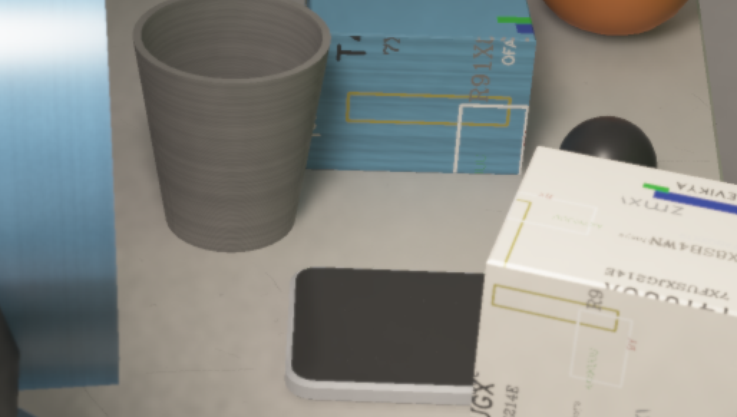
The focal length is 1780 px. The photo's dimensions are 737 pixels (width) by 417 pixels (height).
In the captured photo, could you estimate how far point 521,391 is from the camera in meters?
0.487

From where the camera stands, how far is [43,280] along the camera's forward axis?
0.326 meters

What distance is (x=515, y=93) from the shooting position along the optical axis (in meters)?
0.706

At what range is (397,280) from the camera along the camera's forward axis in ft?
2.125

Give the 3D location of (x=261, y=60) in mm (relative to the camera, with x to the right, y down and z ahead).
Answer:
(-41, -57, 686)

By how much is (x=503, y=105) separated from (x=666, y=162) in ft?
0.266

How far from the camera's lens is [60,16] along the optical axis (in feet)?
1.058

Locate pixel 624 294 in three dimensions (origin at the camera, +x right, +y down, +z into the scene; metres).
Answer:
(0.066, 0.022, 0.460)

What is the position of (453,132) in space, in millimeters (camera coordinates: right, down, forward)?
(34, -31, 715)

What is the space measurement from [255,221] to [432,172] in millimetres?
94

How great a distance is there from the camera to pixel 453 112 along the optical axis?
0.710 meters

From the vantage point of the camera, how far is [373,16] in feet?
2.304

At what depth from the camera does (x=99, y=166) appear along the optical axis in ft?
1.052

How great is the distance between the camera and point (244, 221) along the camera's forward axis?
2.172 ft

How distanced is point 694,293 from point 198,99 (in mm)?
228

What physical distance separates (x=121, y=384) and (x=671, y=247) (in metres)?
0.214
